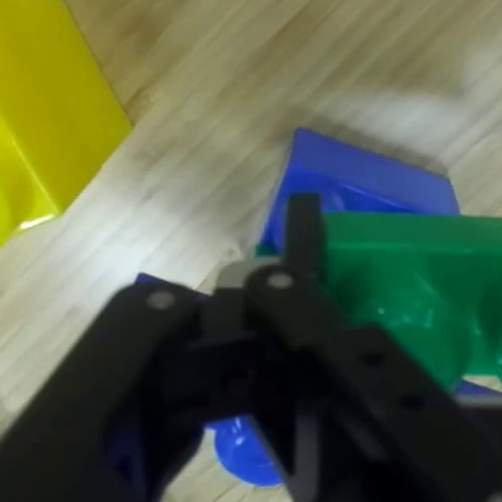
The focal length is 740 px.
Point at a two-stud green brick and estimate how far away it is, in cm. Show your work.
Pixel: (483, 289)
Edge pixels: (473, 374), (479, 217)
Size in pixels = sqrt((479 - 473)**2 + (374 - 217)**2) = 157 px
Actual size ~ 3.2 cm
Depth = focal length * actual size / size in pixels = 740 * 3.2 / 157 = 15.1 cm
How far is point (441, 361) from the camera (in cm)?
13.4
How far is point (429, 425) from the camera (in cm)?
8.2
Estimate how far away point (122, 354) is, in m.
0.100
